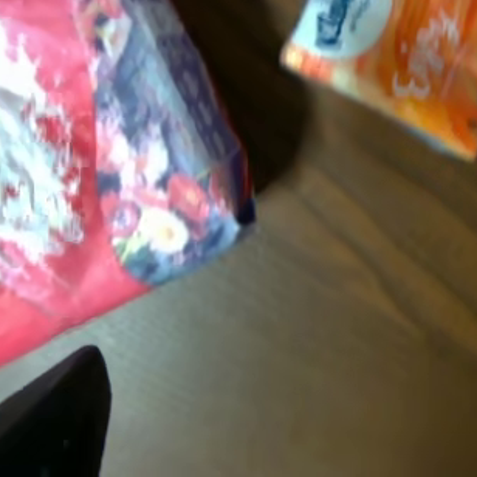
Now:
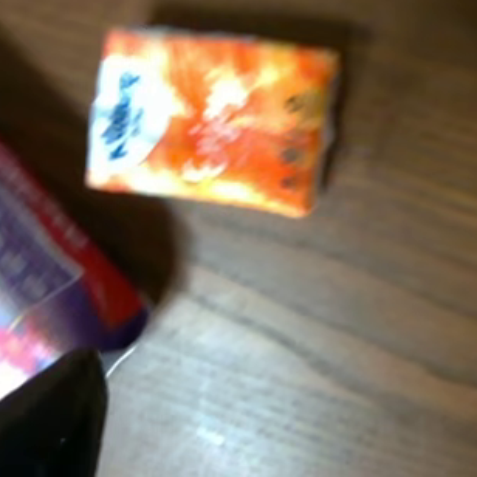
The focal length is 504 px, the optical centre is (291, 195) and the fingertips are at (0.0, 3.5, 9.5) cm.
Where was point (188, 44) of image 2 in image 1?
out of view
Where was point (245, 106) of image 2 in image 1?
[461, 43]
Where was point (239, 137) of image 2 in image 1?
[445, 68]
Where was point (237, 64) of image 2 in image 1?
[469, 1]
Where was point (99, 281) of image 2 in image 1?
[246, 158]
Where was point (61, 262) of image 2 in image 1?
[225, 127]
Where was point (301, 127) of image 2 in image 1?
out of view
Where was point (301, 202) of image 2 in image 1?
[475, 146]
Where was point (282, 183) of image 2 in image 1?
[469, 124]
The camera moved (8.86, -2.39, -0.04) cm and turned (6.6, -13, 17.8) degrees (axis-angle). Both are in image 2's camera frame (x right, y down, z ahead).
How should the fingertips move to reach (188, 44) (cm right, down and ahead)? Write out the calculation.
In image 1: out of view, so can't triangulate
Depth by eye ≈ 15.3 cm
Right of the camera = (x − centre x) × depth ÷ focal length = (188 − 291) × 15.3 ÷ 504 = -3.1 cm
Down from the camera = (y − centre y) × depth ÷ focal length = (44 − 195) × 15.3 ÷ 504 = -4.6 cm
Offset = (right, down, depth) − fingertips = (-3.1, -4.6, 15.3) − (0.0, 3.5, 9.5) = (-3.1, -8.1, 5.8) cm
Would closing now pinch that exact spot? no
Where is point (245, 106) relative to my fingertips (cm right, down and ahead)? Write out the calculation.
In image 1: (461, 43)
Lens distortion: small
Without the rotation = (461, 43) rotated by (-6.6, 13, -17.8) degrees = (539, 27)
Shift in x = 539 − 245 = 294 px
Pixels from centre = 539 − 291 = 248 px
Depth = (focal length × move right − pixels from centre × move ahead) ÷ shift = (504 × 8.86 − 248 × (-0.04)) ÷ 294 = (4465.44 − (-9.92)) ÷ 294 = 4475.36 ÷ 294 = 15.2 cm
Right of the camera = (x − centre x) × depth ÷ focal length = (245 − 291) × 15.2 ÷ 504 = -1.4 cm
Down from the camera = (y − centre y) × depth ÷ focal length = (106 − 195) × 15.2 ÷ 504 = -2.7 cm
Offset = (right, down, depth) − fingertips = (-1.4, -2.7, 15.2) − (0.0, 3.5, 9.5) = (-1.4, -6.2, 5.7) cm
Would closing now pinch that exact spot? no
